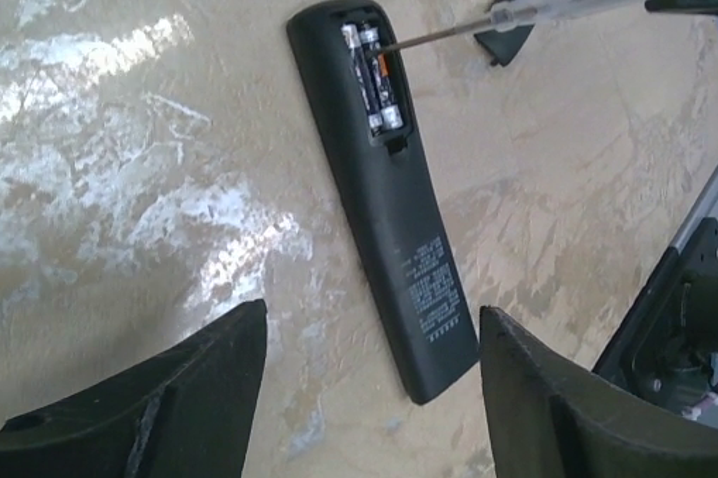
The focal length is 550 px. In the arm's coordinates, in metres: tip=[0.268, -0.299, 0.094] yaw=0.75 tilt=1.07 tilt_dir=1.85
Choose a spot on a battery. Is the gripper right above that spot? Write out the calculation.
Battery: at (378, 66)
Where the gripper would land: (240, 299)
Gap right in the picture ≈ 0.049 m
Gap up in the picture ≈ 0.097 m
Picture right, in the arm's axes = (cos(yaw), sin(yaw)) = (cos(0.75), sin(0.75)) = (0.732, 0.682)
Picture up, in the arm's axes = (-sin(yaw), cos(yaw)) = (-0.682, 0.732)
Move = gap right * picture right + gap up * picture up = 0.049 * (0.732, 0.682) + 0.097 * (-0.682, 0.732) = (-0.030, 0.104) m
Target = tip + move = (0.268, -0.299) + (-0.030, 0.104) = (0.238, -0.195) m
Length of the move = sqrt((-0.030)^2 + 0.104^2) = 0.108 m
Lined up (within 0.02 m)? 0.108 >= 0.02, so no
